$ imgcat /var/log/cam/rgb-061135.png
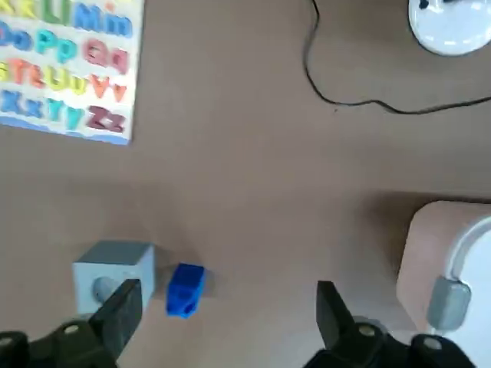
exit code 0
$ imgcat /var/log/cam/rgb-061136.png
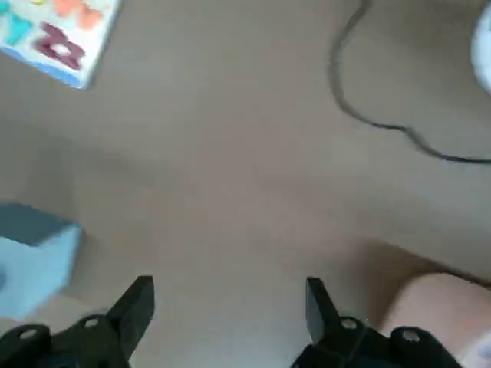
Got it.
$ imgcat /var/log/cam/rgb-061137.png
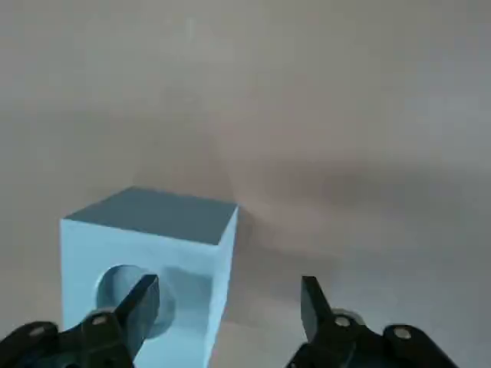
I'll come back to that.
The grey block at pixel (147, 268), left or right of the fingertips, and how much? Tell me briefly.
Around 4.9 cm left.
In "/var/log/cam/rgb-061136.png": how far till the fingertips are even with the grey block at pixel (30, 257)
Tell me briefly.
Around 14.7 cm to go.
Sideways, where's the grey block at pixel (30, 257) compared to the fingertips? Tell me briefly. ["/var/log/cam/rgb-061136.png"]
For the grey block at pixel (30, 257): 22.2 cm left.
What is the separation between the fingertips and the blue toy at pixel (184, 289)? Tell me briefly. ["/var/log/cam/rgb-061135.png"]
Roughly 31.7 cm.
